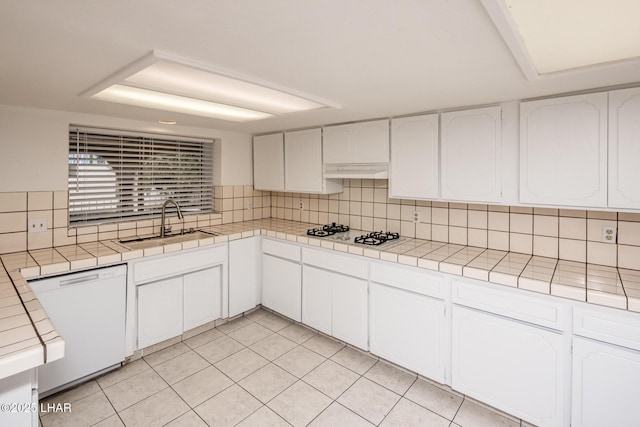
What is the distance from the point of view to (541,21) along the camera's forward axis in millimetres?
1136

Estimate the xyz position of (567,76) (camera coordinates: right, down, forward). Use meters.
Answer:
(1.24, -0.69, 1.63)

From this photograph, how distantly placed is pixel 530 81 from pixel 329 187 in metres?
1.92

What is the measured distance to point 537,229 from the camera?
2.32 meters

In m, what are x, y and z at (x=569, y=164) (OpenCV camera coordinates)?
(1.48, -0.29, 1.94)

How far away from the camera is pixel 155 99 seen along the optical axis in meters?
2.25

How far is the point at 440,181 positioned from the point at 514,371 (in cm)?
132

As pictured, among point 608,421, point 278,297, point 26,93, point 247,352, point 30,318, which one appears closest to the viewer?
point 30,318

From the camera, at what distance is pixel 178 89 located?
196 cm

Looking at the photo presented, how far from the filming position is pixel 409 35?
122 cm

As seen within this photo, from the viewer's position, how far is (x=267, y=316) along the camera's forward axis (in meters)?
3.46

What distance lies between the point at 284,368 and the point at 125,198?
211cm

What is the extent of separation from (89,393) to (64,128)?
1.98 meters

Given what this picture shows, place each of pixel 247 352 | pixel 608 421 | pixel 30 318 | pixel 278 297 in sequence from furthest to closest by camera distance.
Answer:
pixel 278 297, pixel 247 352, pixel 608 421, pixel 30 318

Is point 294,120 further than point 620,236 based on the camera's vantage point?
Yes

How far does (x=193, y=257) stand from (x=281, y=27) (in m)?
2.25

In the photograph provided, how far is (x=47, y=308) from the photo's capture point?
2.06 m

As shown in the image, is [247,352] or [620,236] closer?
[620,236]

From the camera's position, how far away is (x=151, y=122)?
3.03 m

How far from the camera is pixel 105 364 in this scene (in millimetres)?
2367

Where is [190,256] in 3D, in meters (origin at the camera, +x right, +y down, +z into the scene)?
(-1.14, 0.38, 2.87)

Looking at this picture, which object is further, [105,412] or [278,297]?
[278,297]

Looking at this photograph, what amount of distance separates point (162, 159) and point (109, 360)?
6.18 feet
